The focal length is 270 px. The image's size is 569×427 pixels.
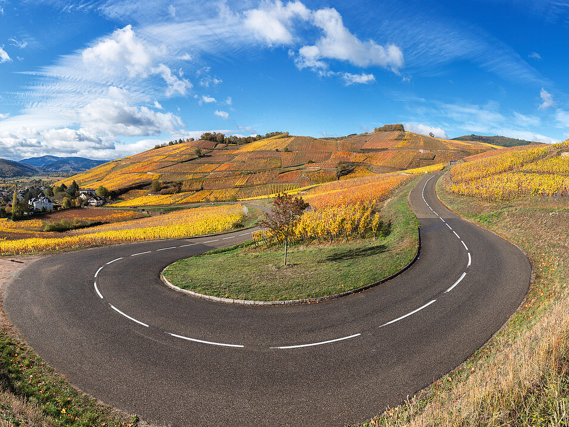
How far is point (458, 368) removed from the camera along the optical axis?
24.1 ft

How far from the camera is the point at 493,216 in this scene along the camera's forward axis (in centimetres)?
2299

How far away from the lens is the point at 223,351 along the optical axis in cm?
871

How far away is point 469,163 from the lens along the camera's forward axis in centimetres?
5457

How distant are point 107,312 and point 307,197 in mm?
41281

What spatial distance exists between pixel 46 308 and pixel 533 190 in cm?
3621

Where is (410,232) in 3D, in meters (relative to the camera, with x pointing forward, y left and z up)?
(20.35, -9.38, -1.45)

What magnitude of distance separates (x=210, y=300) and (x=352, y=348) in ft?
22.3

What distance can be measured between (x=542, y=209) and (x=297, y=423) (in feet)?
74.5

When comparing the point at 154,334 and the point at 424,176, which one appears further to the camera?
the point at 424,176

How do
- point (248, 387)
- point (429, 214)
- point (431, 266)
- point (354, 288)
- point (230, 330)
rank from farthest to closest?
point (429, 214) > point (431, 266) > point (354, 288) > point (230, 330) > point (248, 387)

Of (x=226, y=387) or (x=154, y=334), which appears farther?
(x=154, y=334)

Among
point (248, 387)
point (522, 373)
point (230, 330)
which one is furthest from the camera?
point (230, 330)

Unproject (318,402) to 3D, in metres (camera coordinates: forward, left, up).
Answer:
(6.56, -0.82, -4.56)

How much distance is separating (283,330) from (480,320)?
22.7 ft

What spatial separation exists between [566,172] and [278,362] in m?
38.0

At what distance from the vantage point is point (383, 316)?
33.5 ft

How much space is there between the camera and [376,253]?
57.0ft

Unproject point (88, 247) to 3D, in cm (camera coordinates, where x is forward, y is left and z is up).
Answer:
(2489, 1780, -308)

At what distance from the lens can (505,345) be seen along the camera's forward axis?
784cm

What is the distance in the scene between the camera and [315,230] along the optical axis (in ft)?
73.9

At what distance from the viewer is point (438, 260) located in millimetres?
15596

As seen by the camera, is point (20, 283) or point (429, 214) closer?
point (20, 283)
